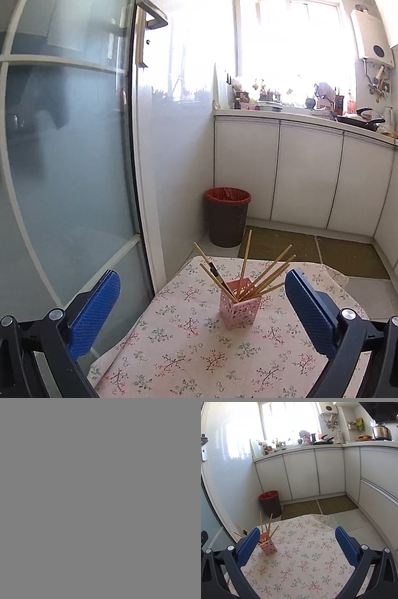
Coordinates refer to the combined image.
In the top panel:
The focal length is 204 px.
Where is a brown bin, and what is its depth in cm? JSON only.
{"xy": [227, 219], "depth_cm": 110.9}
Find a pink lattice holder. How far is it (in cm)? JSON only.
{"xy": [240, 309], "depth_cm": 40.0}
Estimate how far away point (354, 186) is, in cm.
101.1
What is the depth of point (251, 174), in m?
1.236
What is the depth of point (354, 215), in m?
1.082
